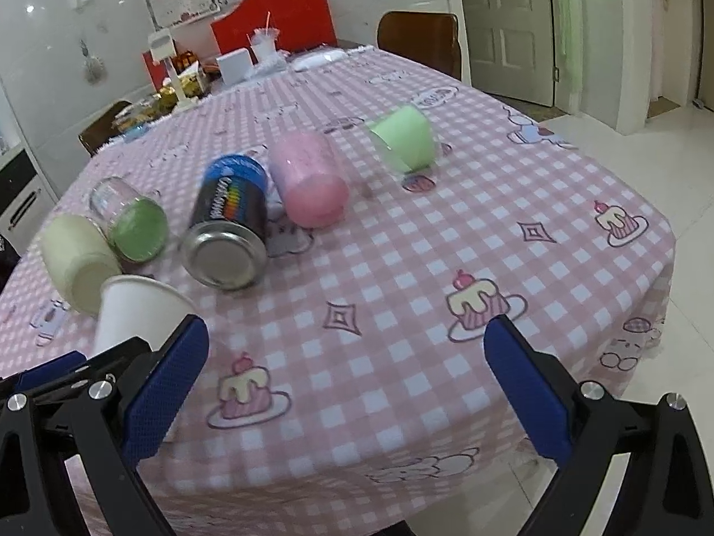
- How wide should I open the fingers to get around the pink cup at (304, 160)? Reply in plain English.
- Close to 0.055 m.
- Distance from camera: which is greater, the white paper cup at (142, 307) or the blue-and-black can at (223, 244)? Reply in plain English.
- The blue-and-black can, I'd say.
- Give me the range from the camera to the pink cup at (304, 160). Reply in plain English.
- Depth: 0.276 m.
